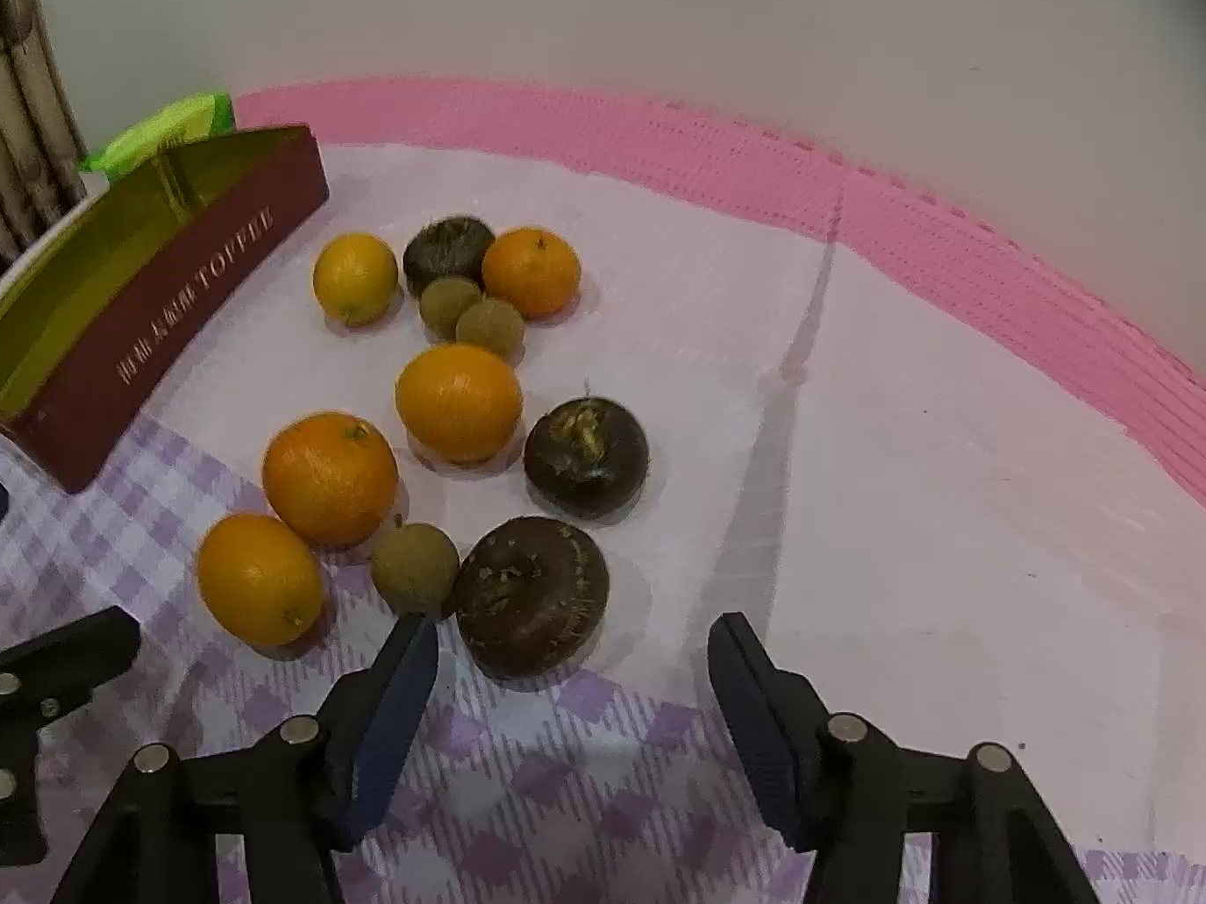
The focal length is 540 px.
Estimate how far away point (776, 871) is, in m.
0.108
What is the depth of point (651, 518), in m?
0.167
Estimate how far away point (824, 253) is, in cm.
24.6
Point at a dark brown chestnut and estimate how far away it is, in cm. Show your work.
Pixel: (530, 594)
Opposite edges: (460, 629), (602, 558)
Span in the image = √((602 - 460)² + (629 - 558)²) = 159 px
Actual span ≈ 3.9 cm
Distance = focal length × actual span / span in the image = 540 × 3.9 / 159 = 13.2 cm
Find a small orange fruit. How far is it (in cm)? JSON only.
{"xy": [330, 468], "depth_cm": 13.5}
